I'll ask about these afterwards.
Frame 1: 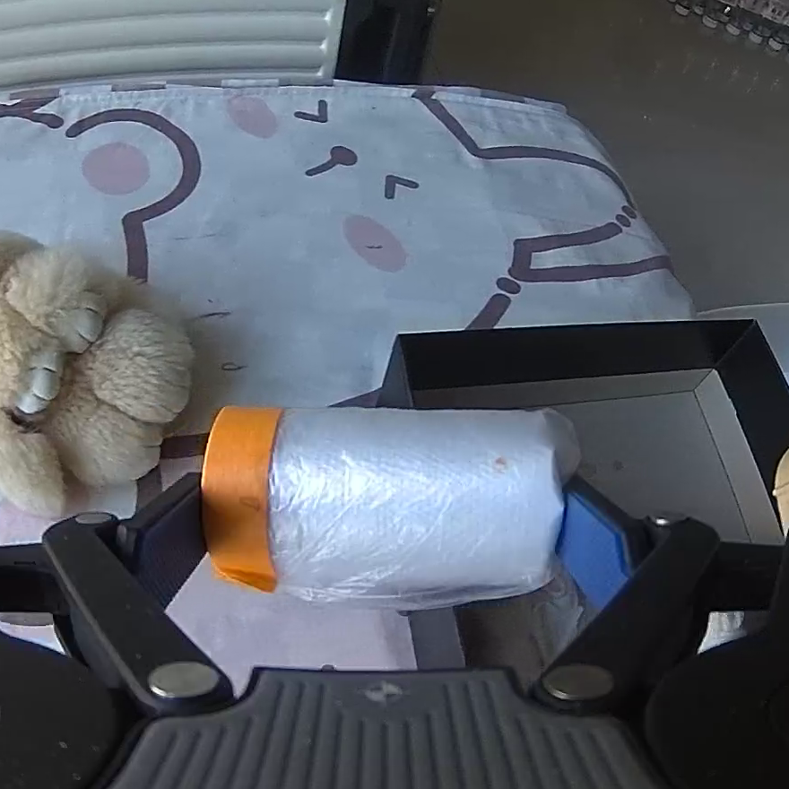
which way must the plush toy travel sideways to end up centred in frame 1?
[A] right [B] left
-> A
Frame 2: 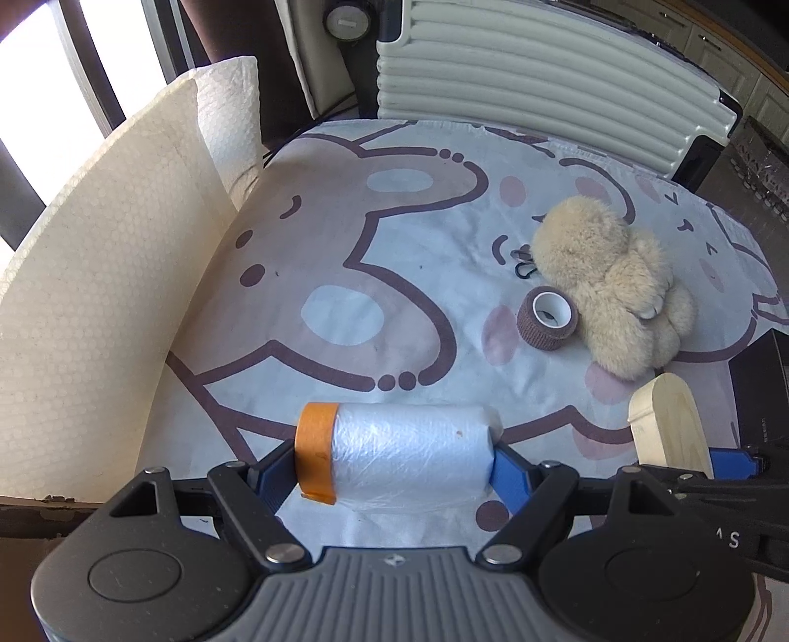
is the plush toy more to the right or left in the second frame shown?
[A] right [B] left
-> A
